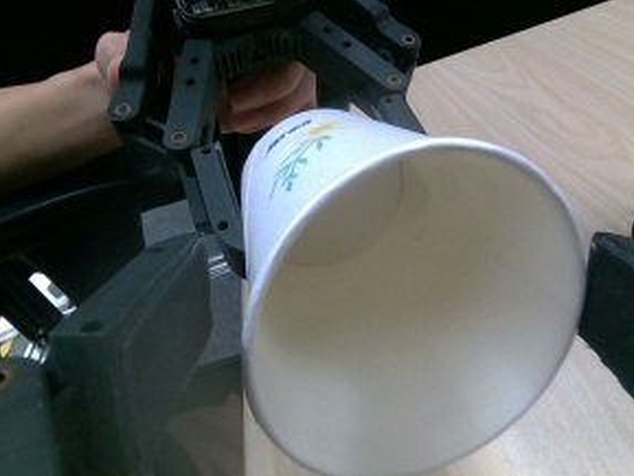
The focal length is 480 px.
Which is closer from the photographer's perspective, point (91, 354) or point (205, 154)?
point (91, 354)

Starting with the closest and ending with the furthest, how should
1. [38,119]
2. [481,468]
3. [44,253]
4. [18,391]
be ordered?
1. [18,391]
2. [481,468]
3. [38,119]
4. [44,253]

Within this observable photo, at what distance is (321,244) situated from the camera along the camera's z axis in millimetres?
156

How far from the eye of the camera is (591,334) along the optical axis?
8.8cm

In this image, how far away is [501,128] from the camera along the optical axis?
1.128 feet

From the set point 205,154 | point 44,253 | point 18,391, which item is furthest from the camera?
point 44,253

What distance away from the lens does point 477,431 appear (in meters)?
0.110

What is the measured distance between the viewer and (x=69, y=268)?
1.392ft

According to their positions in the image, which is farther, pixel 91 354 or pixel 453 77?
pixel 453 77

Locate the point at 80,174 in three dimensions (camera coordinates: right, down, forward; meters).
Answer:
(-0.180, -0.049, 0.376)

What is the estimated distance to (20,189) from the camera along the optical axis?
15.00 inches

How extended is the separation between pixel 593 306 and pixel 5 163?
0.401m

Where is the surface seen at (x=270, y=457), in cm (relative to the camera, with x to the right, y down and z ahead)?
(-2.0, 9.6, 21.2)

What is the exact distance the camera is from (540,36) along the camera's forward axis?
43.8 cm

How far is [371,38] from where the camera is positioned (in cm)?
17.8

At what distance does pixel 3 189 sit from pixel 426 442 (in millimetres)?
387

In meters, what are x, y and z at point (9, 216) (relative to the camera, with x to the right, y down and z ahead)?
(-0.225, -0.016, 0.366)

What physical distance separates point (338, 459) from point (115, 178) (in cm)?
31.8

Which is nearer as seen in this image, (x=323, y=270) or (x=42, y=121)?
(x=323, y=270)

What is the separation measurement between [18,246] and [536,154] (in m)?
0.393

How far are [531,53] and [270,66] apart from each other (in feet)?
1.055

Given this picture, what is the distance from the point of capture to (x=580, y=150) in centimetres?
29.7

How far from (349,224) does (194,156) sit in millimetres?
52
